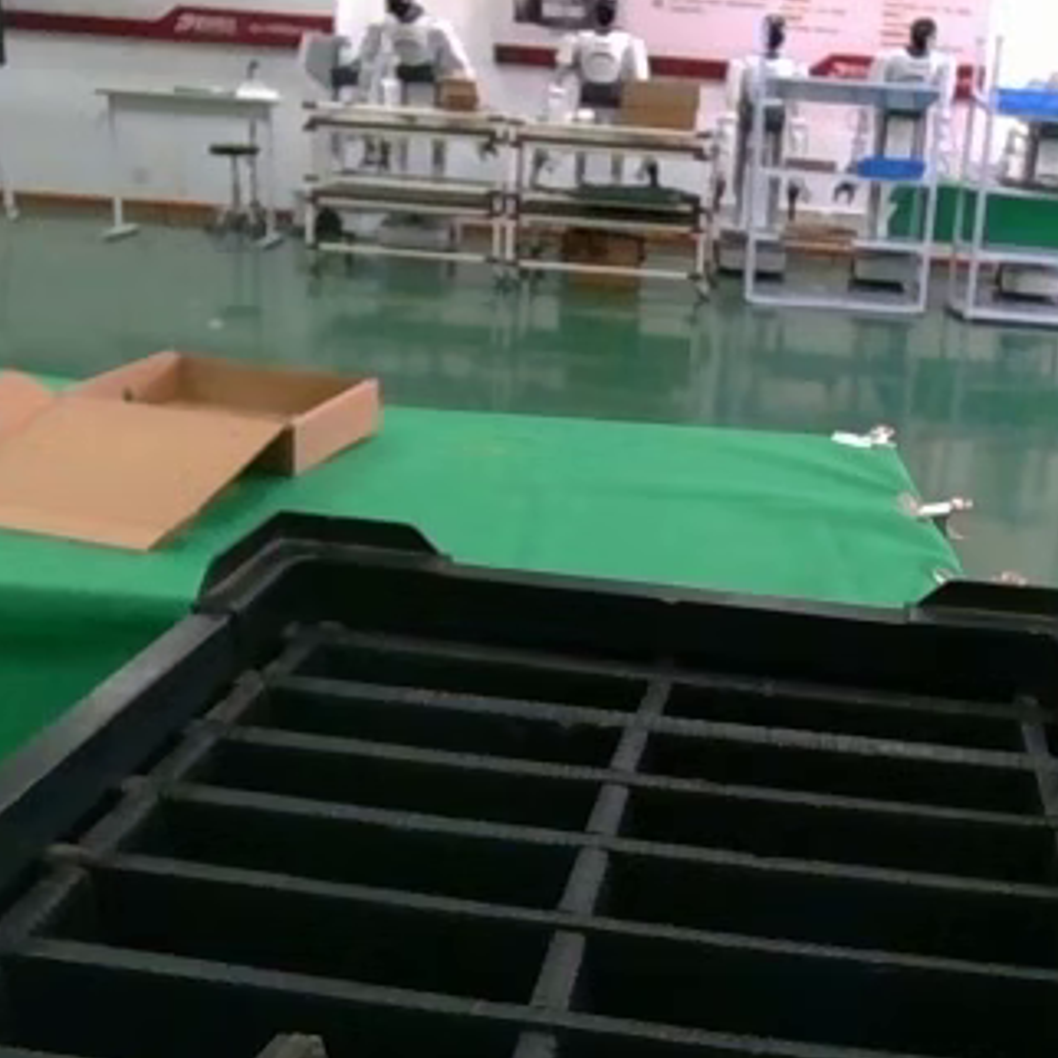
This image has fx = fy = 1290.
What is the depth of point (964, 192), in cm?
651.7
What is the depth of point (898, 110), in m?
6.460
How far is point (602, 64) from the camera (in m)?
6.631
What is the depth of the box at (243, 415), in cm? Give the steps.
True size ≈ 28.8 cm
Edges: (70, 392), (376, 433)
Apparent size = √((376 - 70)² + (433 - 392)²) = 309 px
Depth = focal length · true size / apparent size = 1290 · 28.8 / 309 = 120.2 cm
